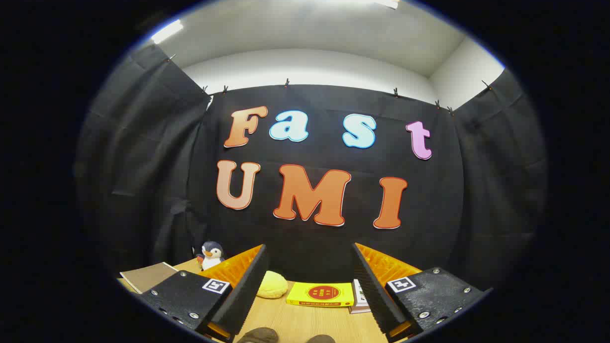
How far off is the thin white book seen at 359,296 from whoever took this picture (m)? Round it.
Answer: 0.42m
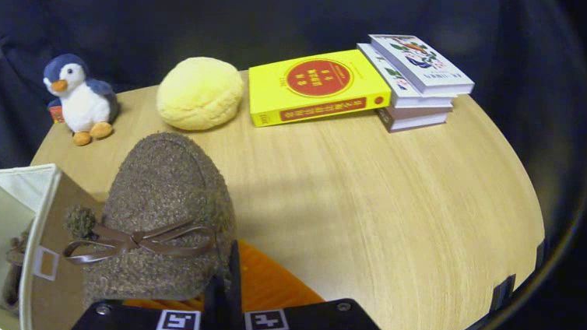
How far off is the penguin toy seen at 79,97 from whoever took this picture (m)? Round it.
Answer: 0.37m
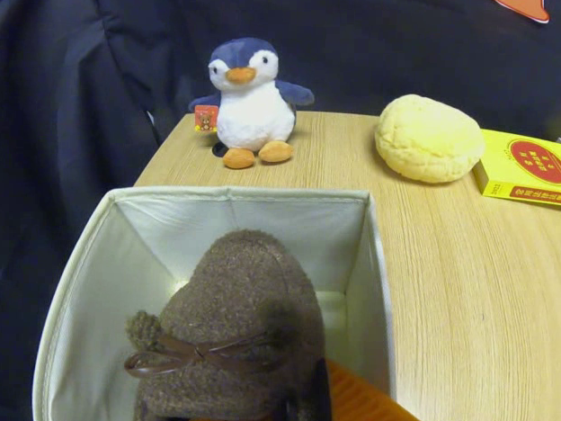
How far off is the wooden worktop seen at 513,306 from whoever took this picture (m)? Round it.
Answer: 0.26m
